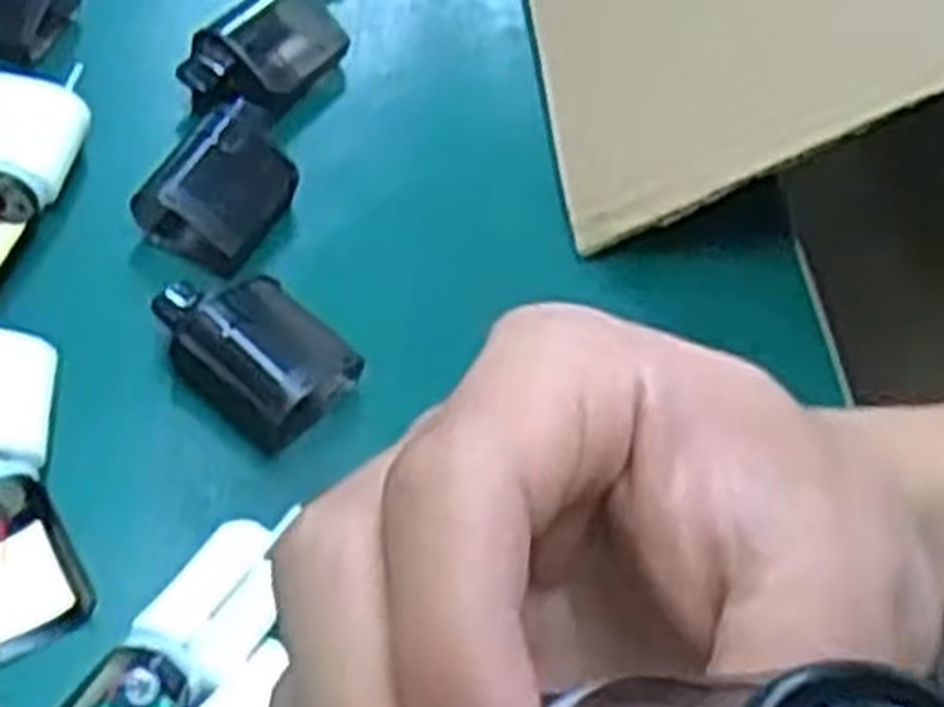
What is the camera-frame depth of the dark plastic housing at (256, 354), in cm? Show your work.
Edge pixels: (166, 286), (317, 421)
Actual size across the line of sight ≈ 5.8 cm
Size in the image = √((317 − 166)² + (421 − 286)²) = 203 px
Focal length ≈ 1340 px
Depth = focal length × actual size / size in the image = 1340 × 5.8 / 203 = 38.3 cm
